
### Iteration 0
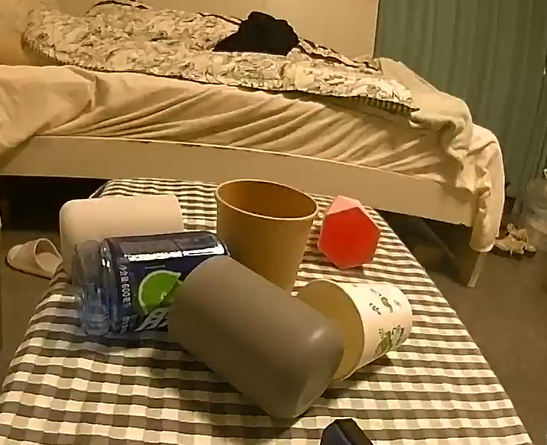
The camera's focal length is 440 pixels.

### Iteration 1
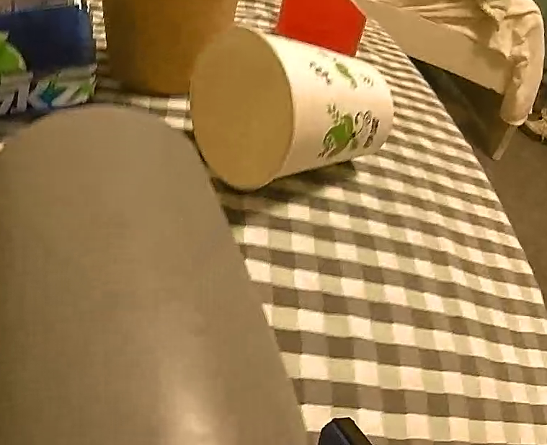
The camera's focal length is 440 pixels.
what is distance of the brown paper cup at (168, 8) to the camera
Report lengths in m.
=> 0.206 m
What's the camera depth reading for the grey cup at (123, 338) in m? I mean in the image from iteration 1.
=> 0.074 m
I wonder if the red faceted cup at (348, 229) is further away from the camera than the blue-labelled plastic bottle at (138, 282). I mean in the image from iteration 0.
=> yes
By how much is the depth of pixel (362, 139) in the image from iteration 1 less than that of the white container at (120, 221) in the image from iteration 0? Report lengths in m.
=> 0.137 m
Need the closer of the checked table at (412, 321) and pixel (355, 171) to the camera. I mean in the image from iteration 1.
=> the checked table at (412, 321)
